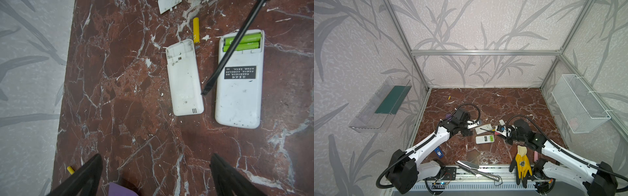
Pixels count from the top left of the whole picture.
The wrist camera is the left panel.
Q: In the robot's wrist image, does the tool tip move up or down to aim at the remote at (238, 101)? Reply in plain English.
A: Needs to go up.
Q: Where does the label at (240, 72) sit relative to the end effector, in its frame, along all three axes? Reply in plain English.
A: It's 0.123 m to the right, 0.047 m up and 0.095 m forward.
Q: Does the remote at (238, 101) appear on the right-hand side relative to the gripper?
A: yes
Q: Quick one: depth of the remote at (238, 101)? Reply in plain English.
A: The remote at (238, 101) sits about 0.159 m away.
